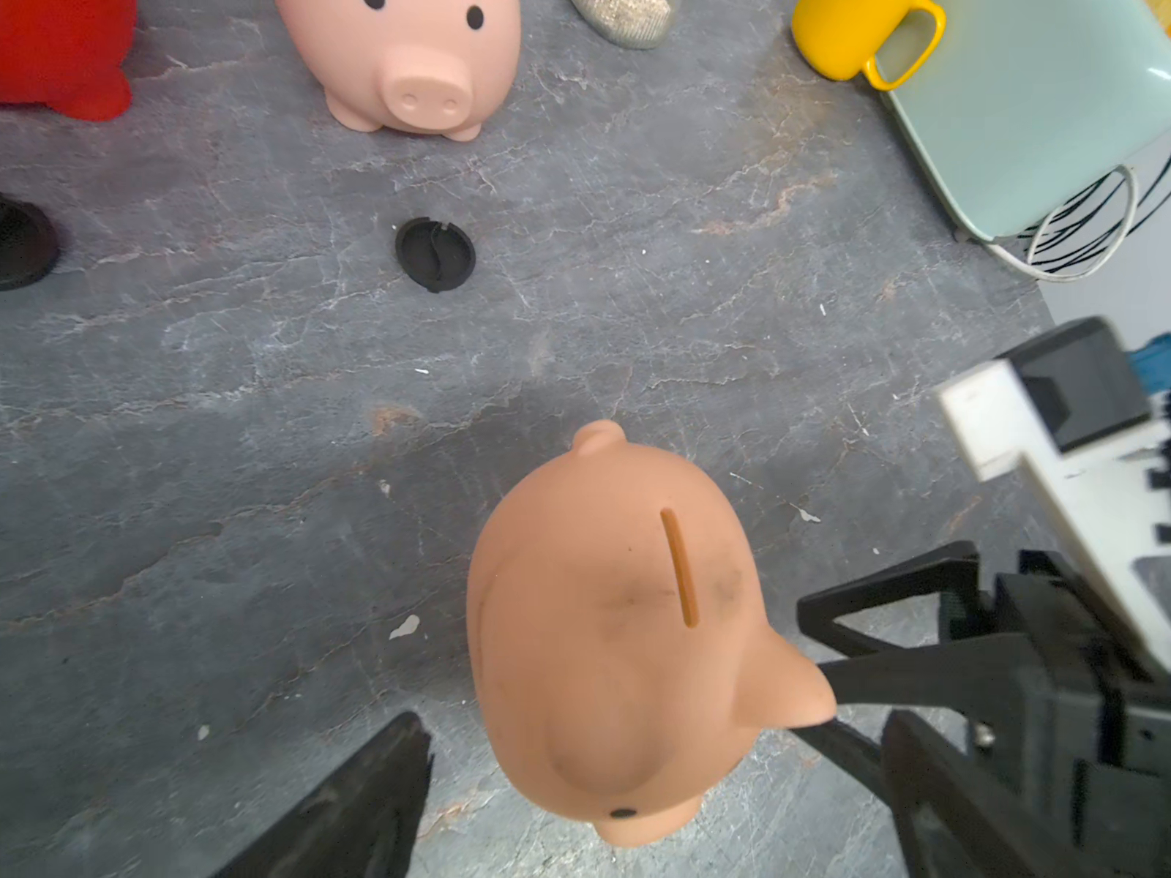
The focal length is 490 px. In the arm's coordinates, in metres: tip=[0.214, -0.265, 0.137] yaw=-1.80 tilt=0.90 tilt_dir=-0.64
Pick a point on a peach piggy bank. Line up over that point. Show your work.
Peach piggy bank: at (571, 601)
Going straight down, the gripper lands at: (511, 668)
Error right in the picture ≈ -0.008 m (measured parallel to the ground, though from here the point appears right of the landing spot)
Error up in the picture ≈ 0.022 m
Picture right, in the arm's axes = (cos(yaw), sin(yaw)) = (cos(-1.80), sin(-1.80)) = (-0.227, -0.974)
Picture up, in the arm's axes = (-sin(yaw), cos(yaw)) = (0.974, -0.227)
Move = error right * picture right + error up * picture up = -0.008 * (-0.227, -0.974) + 0.022 * (0.974, -0.227) = (0.023, 0.003) m
New position = tip + move = (0.214, -0.265) + (0.023, 0.003) = (0.237, -0.262) m
Distance to move = sqrt(0.023^2 + 0.003^2) = 0.023 m
Lined up before moving (within 0.02 m)? 0.023 >= 0.02, so no
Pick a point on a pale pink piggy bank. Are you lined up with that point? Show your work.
Pale pink piggy bank: at (410, 65)
Going straight down, the gripper lands at: (511, 668)
Error right in the picture ≈ -0.071 m
Error up in the picture ≈ 0.217 m
Picture right, in the arm's axes = (cos(yaw), sin(yaw)) = (cos(-1.80), sin(-1.80)) = (-0.227, -0.974)
Picture up, in the arm's axes = (-sin(yaw), cos(yaw)) = (0.974, -0.227)
Move = error right * picture right + error up * picture up = -0.071 * (-0.227, -0.974) + 0.217 * (0.974, -0.227) = (0.227, 0.020) m
New position = tip + move = (0.214, -0.265) + (0.227, 0.020) = (0.441, -0.245) m
Distance to move = sqrt(0.227^2 + 0.020^2) = 0.228 m
Lined up (within 0.02 m)? 0.228 >= 0.02, so no
